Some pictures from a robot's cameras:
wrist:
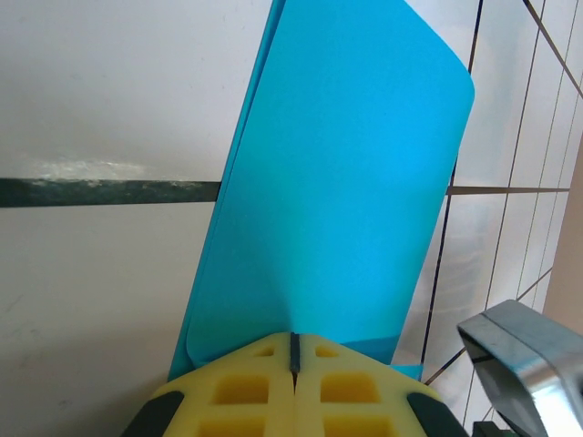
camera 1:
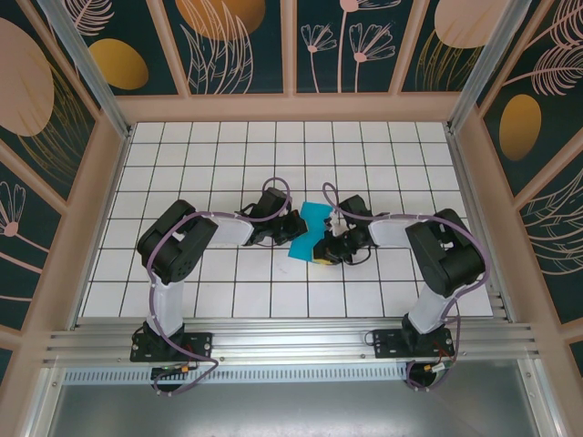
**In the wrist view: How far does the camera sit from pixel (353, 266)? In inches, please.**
4.3

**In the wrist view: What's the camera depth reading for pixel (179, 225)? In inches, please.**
2.6

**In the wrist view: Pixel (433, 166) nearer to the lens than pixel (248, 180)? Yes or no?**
No.

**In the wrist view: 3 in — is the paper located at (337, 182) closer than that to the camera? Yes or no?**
No.

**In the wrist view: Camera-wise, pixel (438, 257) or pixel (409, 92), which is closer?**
pixel (409, 92)

